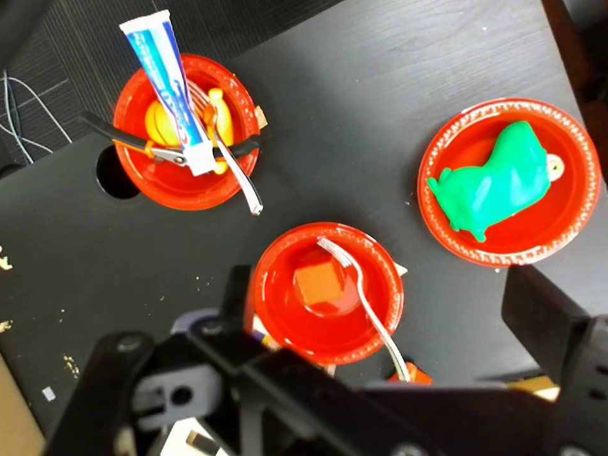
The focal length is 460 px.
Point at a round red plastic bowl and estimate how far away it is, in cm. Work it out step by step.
Pixel: (568, 202)
Opposite edges: (417, 197), (600, 167)
Span in pixels = sqrt((600 - 417)^2 + (197 - 167)^2) = 185 px
Real span ≈ 18.9 cm
Distance from the camera = focal length * real span / span in pixels = 460 * 18.9 / 185 = 47.0 cm
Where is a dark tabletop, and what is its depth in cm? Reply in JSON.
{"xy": [337, 133], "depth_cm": 54.6}
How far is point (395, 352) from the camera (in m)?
0.517
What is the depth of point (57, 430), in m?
0.083
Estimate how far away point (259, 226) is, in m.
0.589
